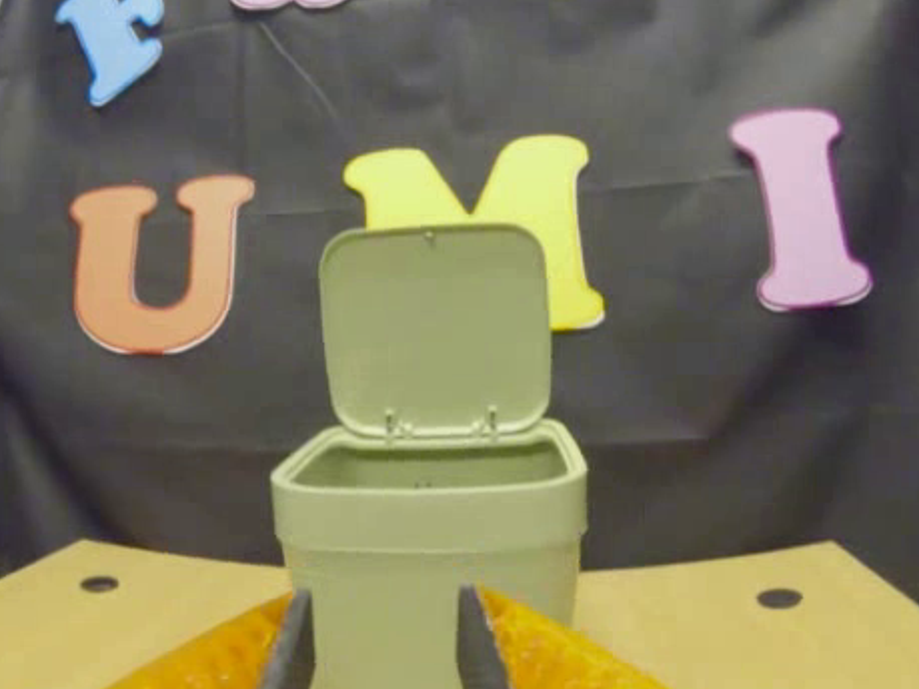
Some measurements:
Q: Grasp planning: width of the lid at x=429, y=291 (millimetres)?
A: 193
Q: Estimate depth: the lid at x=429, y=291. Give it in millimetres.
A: 534
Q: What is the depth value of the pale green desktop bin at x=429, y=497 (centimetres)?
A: 36.0
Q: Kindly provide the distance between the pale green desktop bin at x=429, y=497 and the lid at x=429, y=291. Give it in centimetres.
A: 22.6
